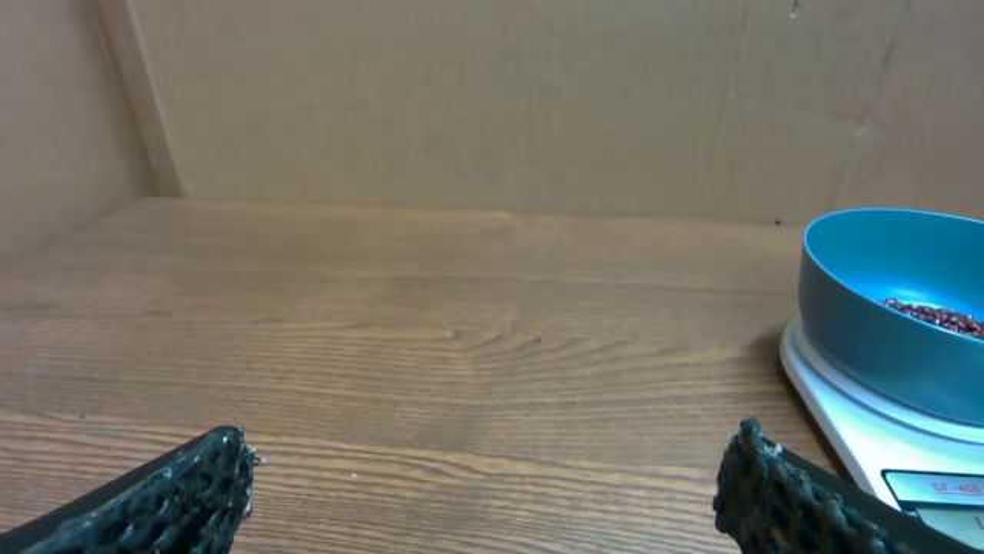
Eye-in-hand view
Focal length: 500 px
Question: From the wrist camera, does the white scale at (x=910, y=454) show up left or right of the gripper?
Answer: Right.

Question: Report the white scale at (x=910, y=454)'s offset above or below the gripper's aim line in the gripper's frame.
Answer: Down by 13.3 centimetres.

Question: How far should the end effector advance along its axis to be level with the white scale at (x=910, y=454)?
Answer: 13.0 centimetres.

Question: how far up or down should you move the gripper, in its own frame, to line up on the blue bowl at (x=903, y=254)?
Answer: Down by 7.0 centimetres.

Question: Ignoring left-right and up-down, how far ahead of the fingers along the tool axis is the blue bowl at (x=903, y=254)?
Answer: 25.9 centimetres.

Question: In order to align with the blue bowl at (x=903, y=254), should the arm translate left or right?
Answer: Right.

